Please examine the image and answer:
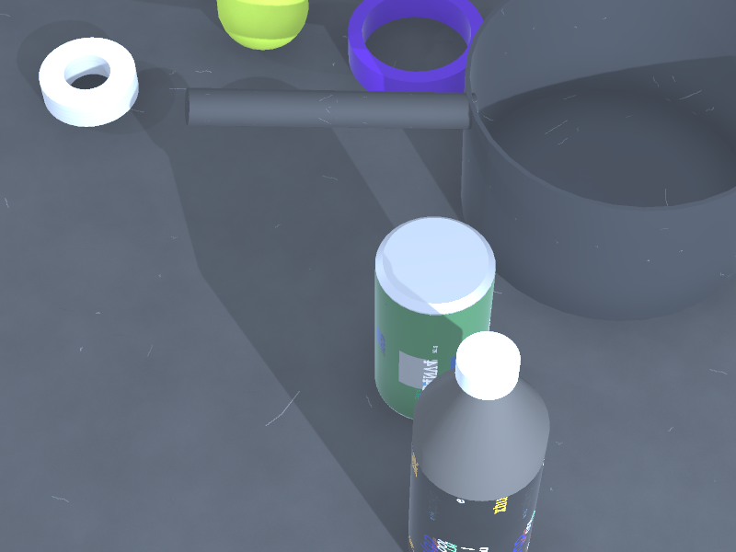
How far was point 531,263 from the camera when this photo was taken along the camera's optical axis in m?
0.958

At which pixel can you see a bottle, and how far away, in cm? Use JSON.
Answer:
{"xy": [477, 453], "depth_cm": 75.1}

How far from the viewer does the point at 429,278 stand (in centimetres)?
84.5

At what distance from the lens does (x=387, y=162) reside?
1051 mm

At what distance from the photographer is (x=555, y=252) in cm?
93.5

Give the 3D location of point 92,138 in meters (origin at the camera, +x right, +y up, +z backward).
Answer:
(-0.187, 0.094, -1.064)

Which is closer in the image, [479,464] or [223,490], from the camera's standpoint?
[479,464]

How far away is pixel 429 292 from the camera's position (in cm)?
84.0

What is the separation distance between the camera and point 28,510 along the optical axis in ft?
2.954

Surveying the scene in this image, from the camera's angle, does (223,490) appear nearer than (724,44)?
Yes

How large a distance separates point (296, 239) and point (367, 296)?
6.4cm

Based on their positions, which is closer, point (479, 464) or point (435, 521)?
point (479, 464)

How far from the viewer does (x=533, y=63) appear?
1.045 meters

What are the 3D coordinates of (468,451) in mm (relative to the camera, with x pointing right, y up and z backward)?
(48, -84, -752)

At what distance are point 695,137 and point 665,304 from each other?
0.488 ft

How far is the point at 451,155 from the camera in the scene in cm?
105.4

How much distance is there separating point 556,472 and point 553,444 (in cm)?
1.8

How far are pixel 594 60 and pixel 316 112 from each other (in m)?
0.245
